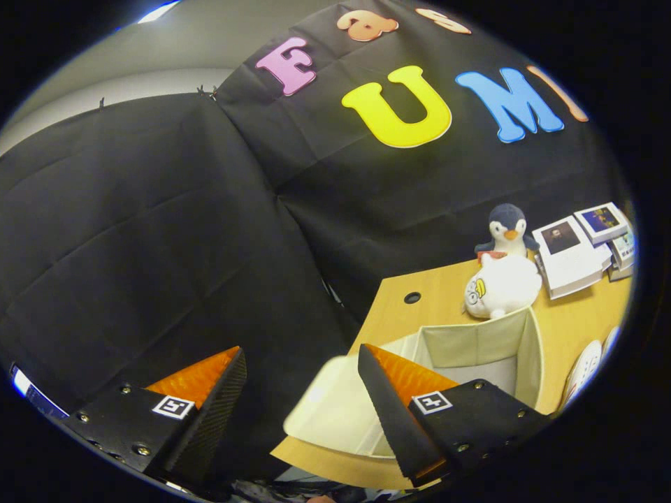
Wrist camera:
Determine the distance from the spot at pixel <292, 257> to the spot at pixel <423, 344>.
a. 39.6 inches
b. 25.9 inches
c. 60.7 inches
Answer:
b. 25.9 inches
How far is the spot at pixel <284, 397> away from the spot at pixel <171, 391>?
a. 33.8 inches
b. 11.2 inches
c. 19.4 inches
d. 58.7 inches
Answer:
a. 33.8 inches
What is the depth value of the spot at pixel <348, 277>?
a. 18.7 inches
b. 39.5 inches
Answer:
b. 39.5 inches
Is the spot at pixel <292, 257> at less than 20 inches from the camera?
a. No
b. Yes
Answer:
a. No
